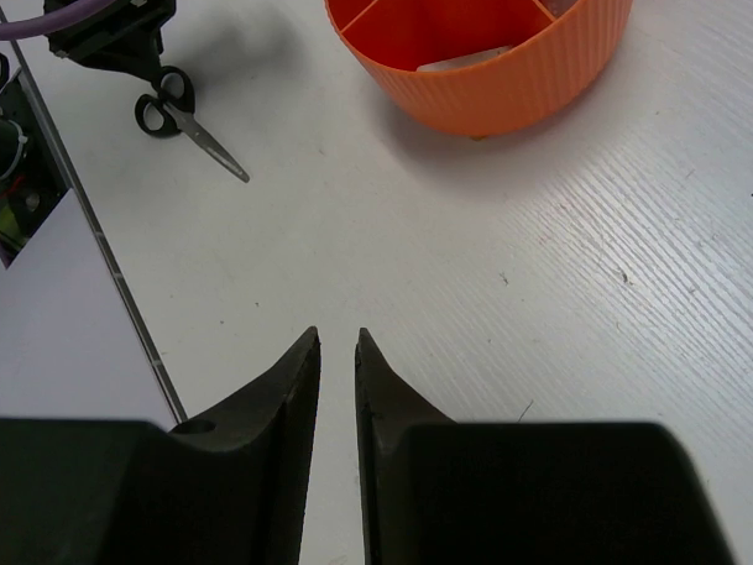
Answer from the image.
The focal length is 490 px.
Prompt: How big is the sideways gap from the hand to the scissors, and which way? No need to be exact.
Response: 156 mm to the left

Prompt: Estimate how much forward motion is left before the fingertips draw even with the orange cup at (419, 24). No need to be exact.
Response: 180 mm

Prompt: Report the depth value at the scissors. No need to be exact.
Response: 421 mm

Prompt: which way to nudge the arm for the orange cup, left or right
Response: right

